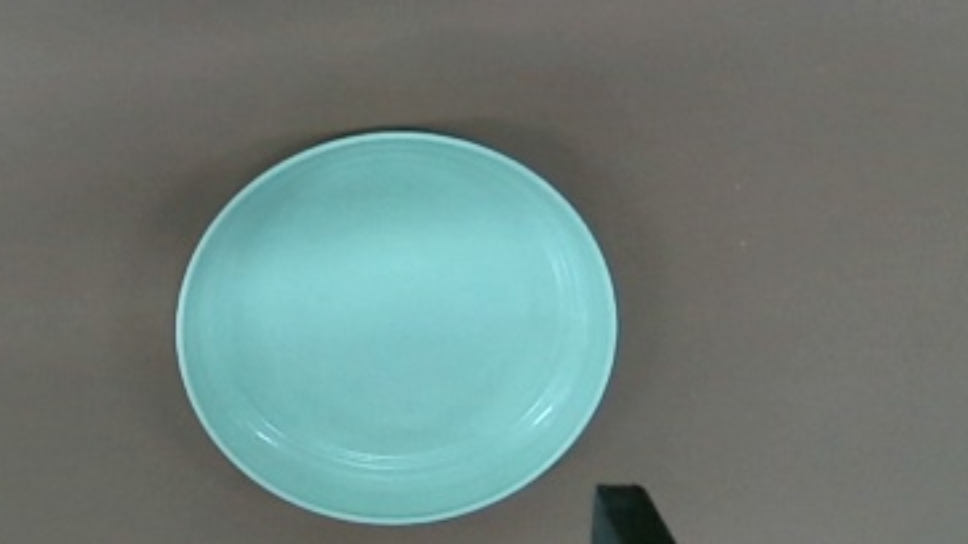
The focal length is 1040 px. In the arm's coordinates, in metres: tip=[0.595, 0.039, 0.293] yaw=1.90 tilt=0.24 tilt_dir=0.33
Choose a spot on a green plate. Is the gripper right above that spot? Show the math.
Green plate: pixel (398, 326)
Spot straight below the gripper: (327, 36)
Error right in the image ≈ 0.029 m
Error up in the image ≈ -0.138 m
Image right, in the arm's axes = (cos(yaw), sin(yaw)) = (cos(1.90), sin(1.90)) = (-0.323, 0.946)
Image up, in the arm's axes = (-sin(yaw), cos(yaw)) = (-0.946, -0.323)
Move = error right × image right + error up × image up = 0.029 × (-0.323, 0.946) + (-0.138) × (-0.946, -0.323) = (0.121, 0.072) m
Target = tip + move = (0.595, 0.039) + (0.121, 0.072) = (0.716, 0.111) m
Length of the move = √(0.121² + 0.072²) = 0.141 m
Lined up (within 0.02 m)? 0.141 ≥ 0.02, so no
